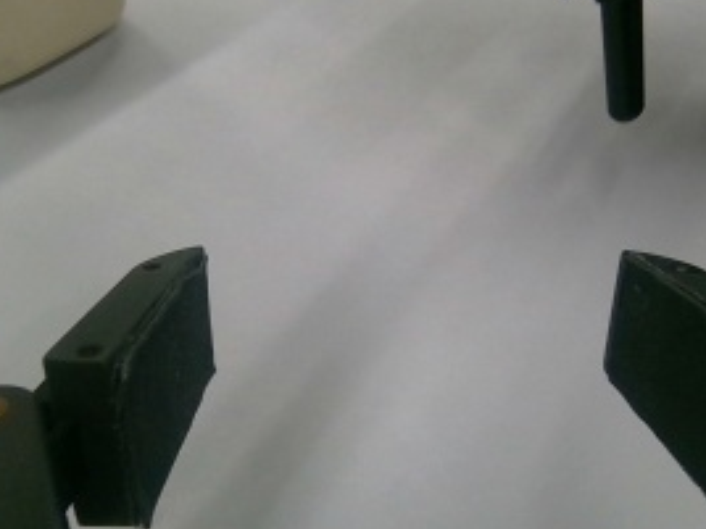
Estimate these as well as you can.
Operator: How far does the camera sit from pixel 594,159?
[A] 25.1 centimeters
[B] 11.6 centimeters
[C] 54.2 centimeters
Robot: [A] 25.1 centimeters
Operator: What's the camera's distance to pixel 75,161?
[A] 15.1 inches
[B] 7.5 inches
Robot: [B] 7.5 inches
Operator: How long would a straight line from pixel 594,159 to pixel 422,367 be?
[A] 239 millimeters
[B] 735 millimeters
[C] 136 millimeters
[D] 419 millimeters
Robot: [C] 136 millimeters
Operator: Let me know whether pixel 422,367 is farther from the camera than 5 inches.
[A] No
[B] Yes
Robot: [B] Yes
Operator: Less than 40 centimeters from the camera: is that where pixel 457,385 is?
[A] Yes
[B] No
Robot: [A] Yes
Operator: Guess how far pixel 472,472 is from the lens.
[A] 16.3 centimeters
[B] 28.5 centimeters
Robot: [A] 16.3 centimeters
